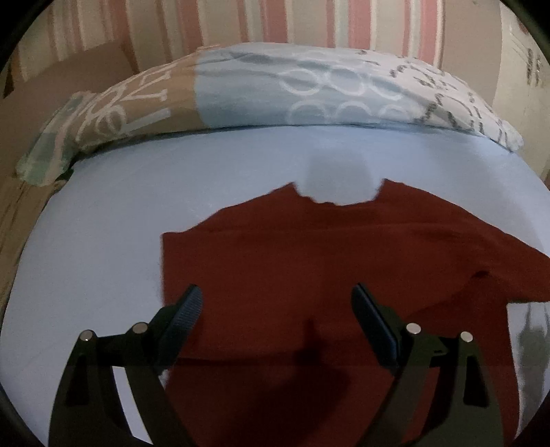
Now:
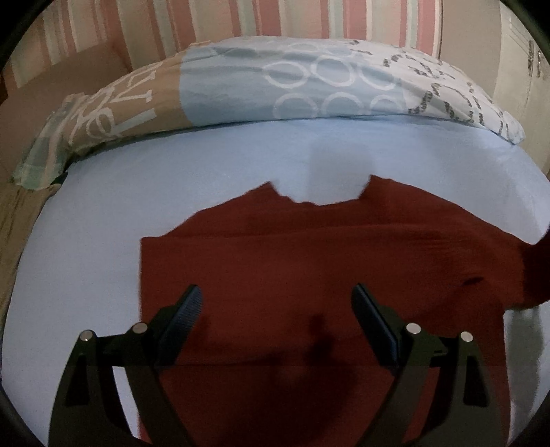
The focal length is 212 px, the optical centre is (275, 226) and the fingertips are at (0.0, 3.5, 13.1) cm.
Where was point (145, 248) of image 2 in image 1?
[167, 243]
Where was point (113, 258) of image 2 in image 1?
[131, 253]
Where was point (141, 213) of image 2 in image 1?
[160, 209]
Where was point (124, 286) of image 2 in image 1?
[144, 281]
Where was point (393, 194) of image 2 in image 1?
[406, 197]
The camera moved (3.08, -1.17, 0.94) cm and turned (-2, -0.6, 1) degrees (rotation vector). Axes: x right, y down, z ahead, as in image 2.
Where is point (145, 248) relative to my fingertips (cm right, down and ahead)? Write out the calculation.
In image 1: (167, 243)
Lens distortion: too large to triangulate
Depth ≈ 22.3 cm
Right of the camera ≈ -15.8 cm
Down from the camera ≈ 2.7 cm
From the fingertips = (right, down, depth) - fingertips = (-15.8, 2.7, 22.3) - (0.0, 3.5, 13.1) = (-15.8, -0.8, 9.2) cm
Is that point where the fingertips would close? no
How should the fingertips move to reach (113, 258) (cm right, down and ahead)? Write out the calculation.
In image 1: (131, 253)
Lens distortion: too large to triangulate
Depth ≈ 23.3 cm
Right of the camera ≈ -22.8 cm
Down from the camera ≈ 4.6 cm
From the fingertips = (right, down, depth) - fingertips = (-22.8, 4.6, 23.3) - (0.0, 3.5, 13.1) = (-22.8, 1.1, 10.2) cm
Is that point where the fingertips would close? no
